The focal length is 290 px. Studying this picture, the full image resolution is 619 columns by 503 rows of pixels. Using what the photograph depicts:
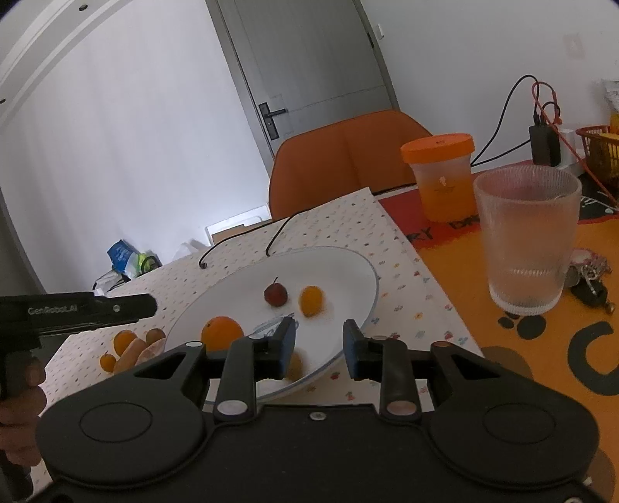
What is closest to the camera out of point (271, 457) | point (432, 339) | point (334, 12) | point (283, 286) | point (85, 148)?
point (271, 457)

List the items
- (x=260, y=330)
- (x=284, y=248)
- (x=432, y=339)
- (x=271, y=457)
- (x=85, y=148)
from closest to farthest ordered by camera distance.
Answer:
(x=271, y=457)
(x=432, y=339)
(x=260, y=330)
(x=284, y=248)
(x=85, y=148)

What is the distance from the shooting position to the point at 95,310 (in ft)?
0.45

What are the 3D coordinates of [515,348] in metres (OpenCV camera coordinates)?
(0.141, 0.066, 0.165)

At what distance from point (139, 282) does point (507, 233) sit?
0.70m

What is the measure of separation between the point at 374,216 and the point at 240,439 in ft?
1.41

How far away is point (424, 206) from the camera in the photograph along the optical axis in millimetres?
391

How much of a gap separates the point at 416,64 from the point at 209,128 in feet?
4.04

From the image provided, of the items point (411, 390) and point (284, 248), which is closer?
point (411, 390)

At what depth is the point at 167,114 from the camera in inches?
58.81

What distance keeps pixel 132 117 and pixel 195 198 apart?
75.3 cm

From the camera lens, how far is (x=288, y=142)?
0.75 meters

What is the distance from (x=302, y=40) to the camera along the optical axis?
4.468ft

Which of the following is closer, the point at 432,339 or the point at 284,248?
the point at 432,339

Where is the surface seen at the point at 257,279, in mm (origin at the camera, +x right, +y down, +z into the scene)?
(-71, 27, 332)

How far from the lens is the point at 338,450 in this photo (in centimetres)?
4.5

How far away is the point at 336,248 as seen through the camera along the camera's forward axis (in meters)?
0.30

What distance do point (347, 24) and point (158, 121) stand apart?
4.335 ft

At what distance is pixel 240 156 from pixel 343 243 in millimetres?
1478

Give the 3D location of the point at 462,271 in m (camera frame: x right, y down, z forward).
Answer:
(0.145, 0.015, 0.267)

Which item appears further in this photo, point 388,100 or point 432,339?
point 388,100

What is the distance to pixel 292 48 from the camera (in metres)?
1.38

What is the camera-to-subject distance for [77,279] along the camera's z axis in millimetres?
1916
